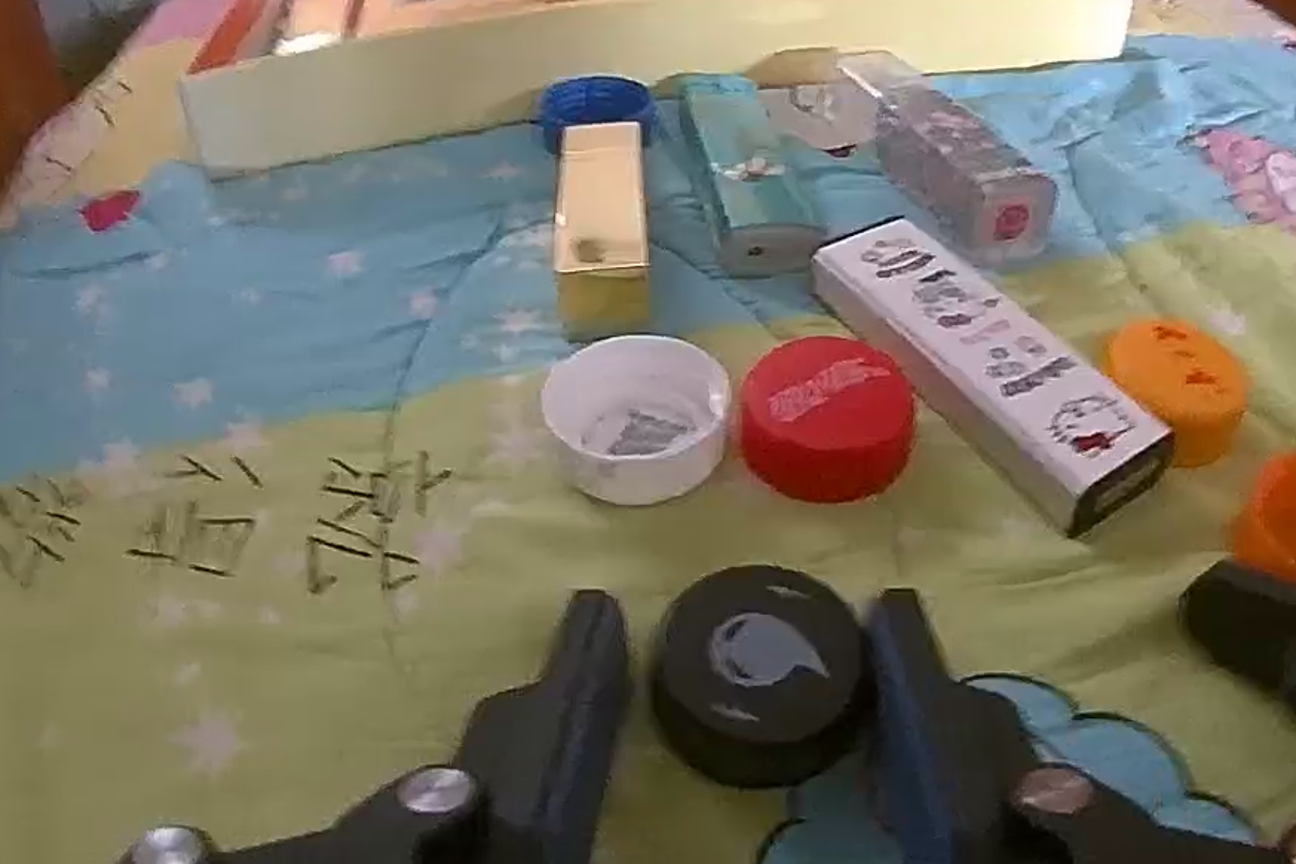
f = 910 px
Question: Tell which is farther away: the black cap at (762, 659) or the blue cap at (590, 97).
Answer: The blue cap.

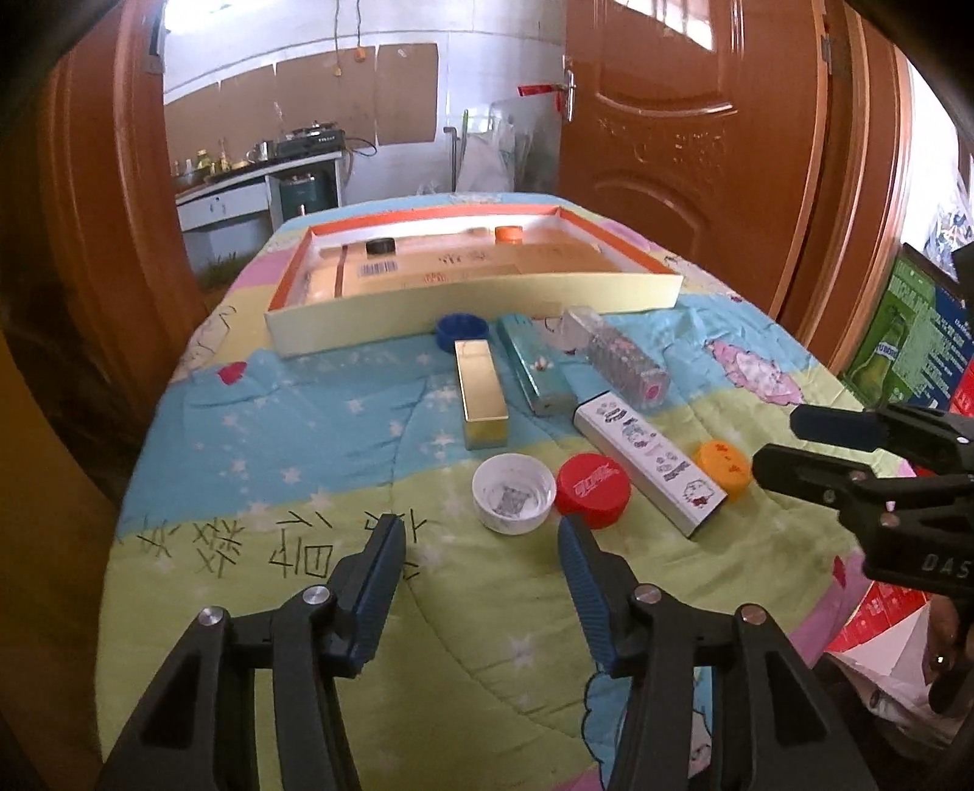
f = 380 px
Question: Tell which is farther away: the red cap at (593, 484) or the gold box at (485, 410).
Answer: The gold box.

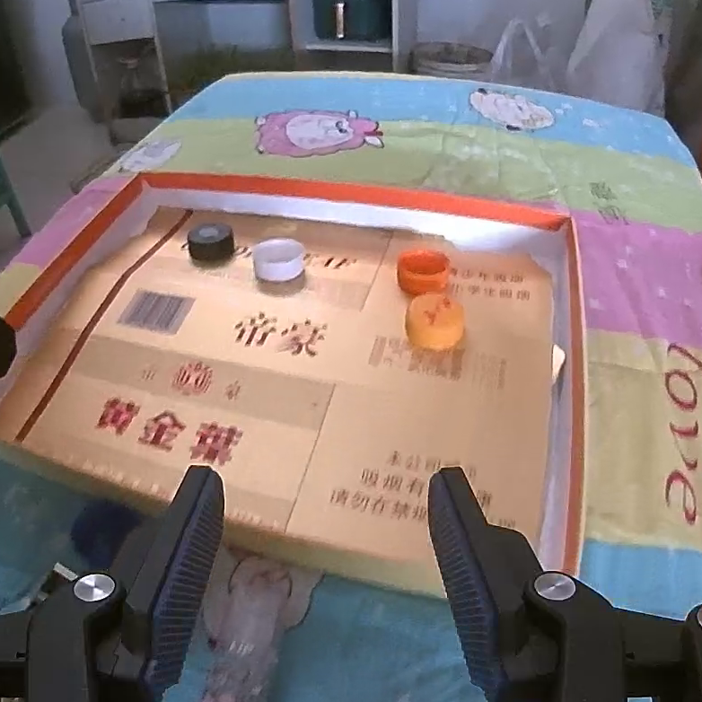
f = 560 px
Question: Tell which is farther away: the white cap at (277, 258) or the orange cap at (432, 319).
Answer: The white cap.

